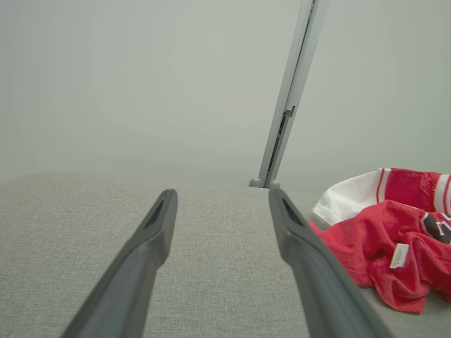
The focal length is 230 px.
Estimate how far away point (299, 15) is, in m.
0.617
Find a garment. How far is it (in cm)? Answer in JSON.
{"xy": [392, 207], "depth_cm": 27.7}
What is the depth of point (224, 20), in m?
0.603
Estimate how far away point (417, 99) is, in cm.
73.8
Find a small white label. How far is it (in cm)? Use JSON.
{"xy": [398, 259], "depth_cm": 23.7}
